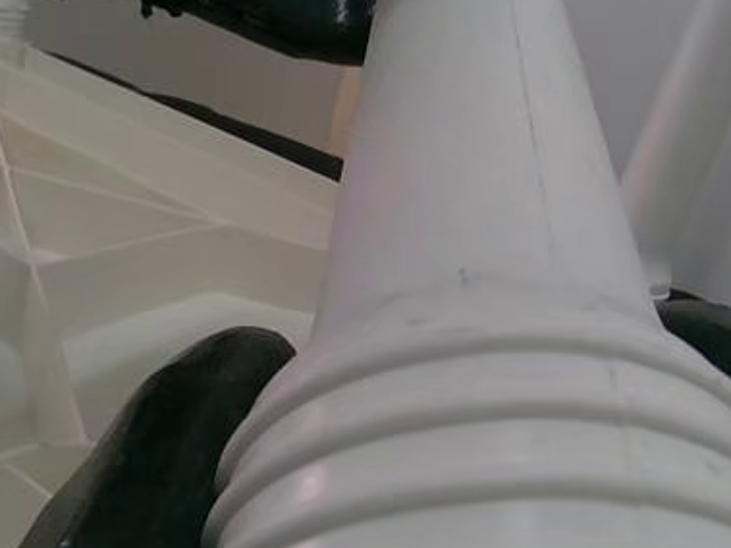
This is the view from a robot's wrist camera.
Q1. depth of the spot at pixel <525, 186>
Measure in cm.
A1. 7.2

Q2. Give the depth of the spot at pixel <311, 6> relative to the camera. Measure in cm.
A2. 18.4

Q3. Please estimate how far the spot at pixel <311, 6> lies from the spot at pixel <502, 70>. Measure in cm.
A3. 10.9

Q4. Tell me the distance from the viewpoint to the spot at pixel <623, 361>. Measure in cm.
A4. 6.4

